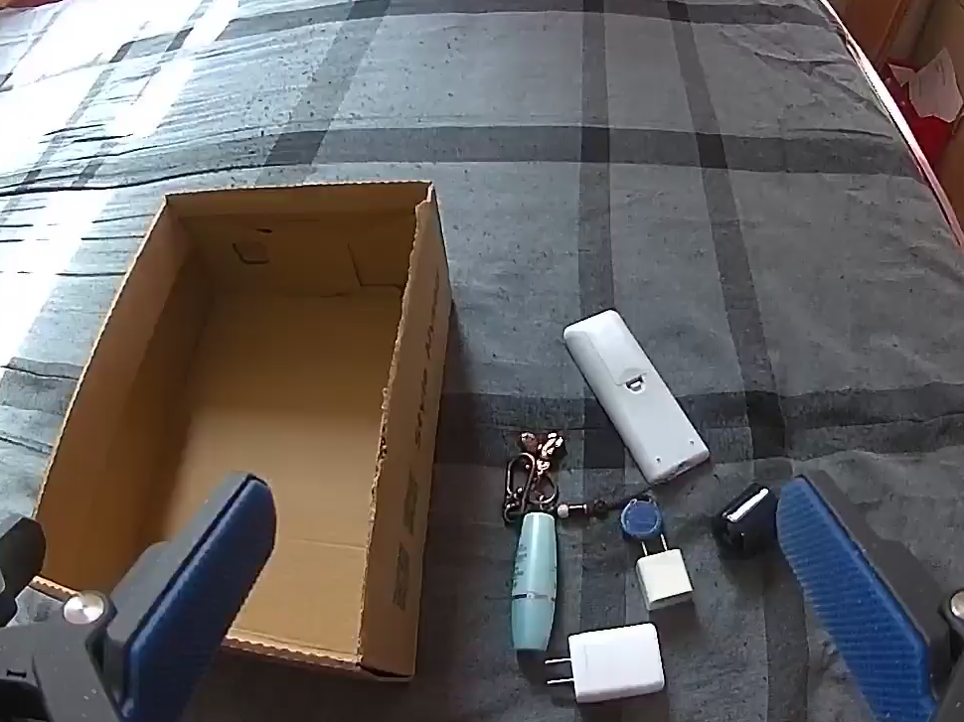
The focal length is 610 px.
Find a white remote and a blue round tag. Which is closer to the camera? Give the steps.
White remote: at (637, 396), depth ≈ 40.8 cm
Blue round tag: at (642, 520), depth ≈ 36.2 cm
Comparison: 36.2 < 40.8
Answer: blue round tag
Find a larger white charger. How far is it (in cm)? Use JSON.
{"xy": [613, 662], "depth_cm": 29.6}
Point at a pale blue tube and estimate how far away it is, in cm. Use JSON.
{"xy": [533, 582], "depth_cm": 33.1}
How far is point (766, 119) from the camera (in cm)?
60.8
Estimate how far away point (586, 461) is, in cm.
39.6
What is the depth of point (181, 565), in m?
0.08
